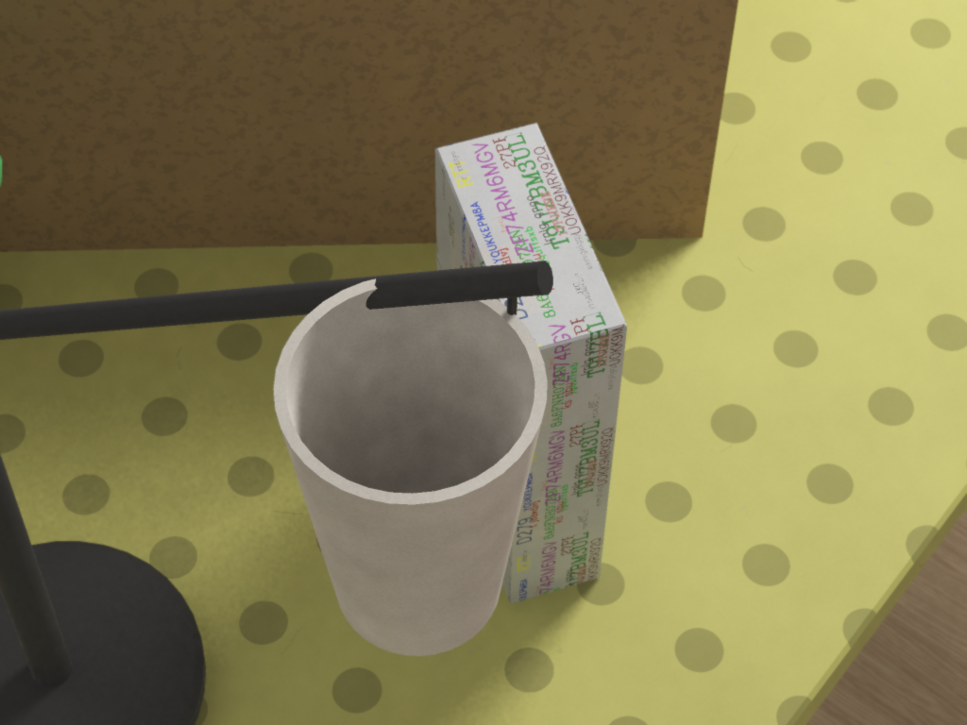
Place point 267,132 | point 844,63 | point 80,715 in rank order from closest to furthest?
point 80,715, point 267,132, point 844,63

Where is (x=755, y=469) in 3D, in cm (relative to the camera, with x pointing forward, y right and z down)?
(87.8, 10.9, 4.3)

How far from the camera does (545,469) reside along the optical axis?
2.512 ft

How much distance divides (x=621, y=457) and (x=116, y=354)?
21.3cm

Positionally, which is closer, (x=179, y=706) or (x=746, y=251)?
(x=179, y=706)

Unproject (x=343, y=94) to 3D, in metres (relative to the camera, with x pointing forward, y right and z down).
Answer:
(0.856, -0.055, -0.105)

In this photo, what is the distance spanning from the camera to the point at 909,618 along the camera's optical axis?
5.915 ft

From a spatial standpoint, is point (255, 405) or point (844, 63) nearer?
point (255, 405)

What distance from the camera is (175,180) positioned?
2.946 feet

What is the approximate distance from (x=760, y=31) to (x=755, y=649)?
1.030 feet

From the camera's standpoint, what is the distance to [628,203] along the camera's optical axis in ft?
3.018

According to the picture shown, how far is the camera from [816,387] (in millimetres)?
900

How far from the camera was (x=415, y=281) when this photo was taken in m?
0.543

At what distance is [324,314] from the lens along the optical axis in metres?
0.544

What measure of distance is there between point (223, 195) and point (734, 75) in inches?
9.64

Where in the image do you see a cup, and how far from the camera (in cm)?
(412, 436), 59.8 cm

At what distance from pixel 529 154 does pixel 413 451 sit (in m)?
0.173

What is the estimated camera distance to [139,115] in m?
0.863
